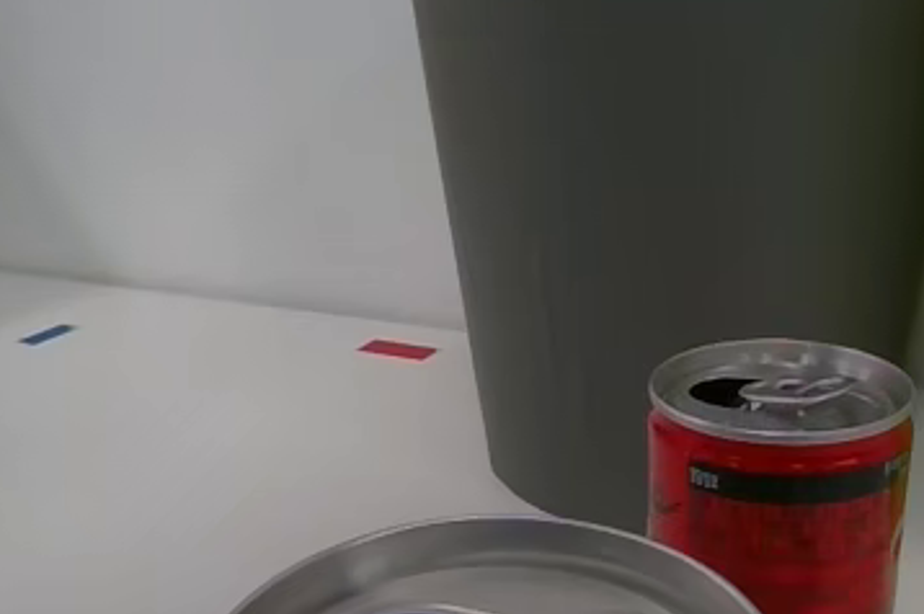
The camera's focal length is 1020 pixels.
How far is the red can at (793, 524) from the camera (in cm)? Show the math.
True span ≈ 4.9 cm
Opposite edges: (652, 508), (898, 536)
Span in pixels = √((898 − 652)² + (536 − 508)²) = 248 px
Distance from the camera = focal length × true span / span in pixels = 1020 × 4.9 / 248 = 20.2 cm
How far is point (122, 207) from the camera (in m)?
0.741
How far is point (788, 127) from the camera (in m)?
0.288
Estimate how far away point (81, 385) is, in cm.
57.0
